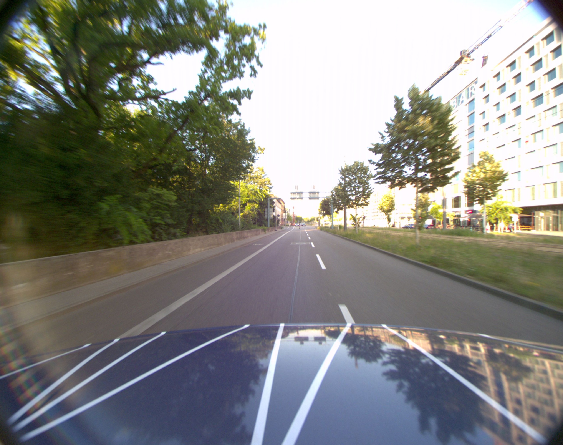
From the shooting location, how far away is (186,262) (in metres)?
8.54

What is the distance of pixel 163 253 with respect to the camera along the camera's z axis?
298 inches

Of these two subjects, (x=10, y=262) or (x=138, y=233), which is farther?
(x=138, y=233)

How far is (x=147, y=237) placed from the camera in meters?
7.80

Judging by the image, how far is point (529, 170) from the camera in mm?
32539

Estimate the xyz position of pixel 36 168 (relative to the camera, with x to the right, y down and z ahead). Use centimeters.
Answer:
(-621, -141, 500)

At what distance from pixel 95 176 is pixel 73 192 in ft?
2.15

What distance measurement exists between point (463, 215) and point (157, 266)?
209 ft

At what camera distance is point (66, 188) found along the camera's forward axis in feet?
16.6

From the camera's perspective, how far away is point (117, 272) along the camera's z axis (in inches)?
224

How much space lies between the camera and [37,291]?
13.0 ft

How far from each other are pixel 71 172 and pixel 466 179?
27.1m

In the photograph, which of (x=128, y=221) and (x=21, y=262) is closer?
(x=21, y=262)

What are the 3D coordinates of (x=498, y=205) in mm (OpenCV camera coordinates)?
(33265, -3016, 30525)

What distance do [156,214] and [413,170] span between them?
497 inches

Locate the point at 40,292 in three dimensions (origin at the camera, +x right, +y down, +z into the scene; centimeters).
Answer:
(-491, 137, 402)

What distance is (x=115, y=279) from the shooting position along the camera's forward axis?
18.5 ft

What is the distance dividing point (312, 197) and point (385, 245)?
24.2m

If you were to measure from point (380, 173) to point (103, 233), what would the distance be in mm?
10871

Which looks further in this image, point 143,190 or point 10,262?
point 143,190

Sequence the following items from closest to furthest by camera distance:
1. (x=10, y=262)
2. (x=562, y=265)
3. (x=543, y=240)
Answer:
(x=10, y=262) → (x=562, y=265) → (x=543, y=240)

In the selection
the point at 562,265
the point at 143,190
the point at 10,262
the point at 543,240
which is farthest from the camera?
the point at 543,240

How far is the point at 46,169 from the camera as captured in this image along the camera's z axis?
4.84m
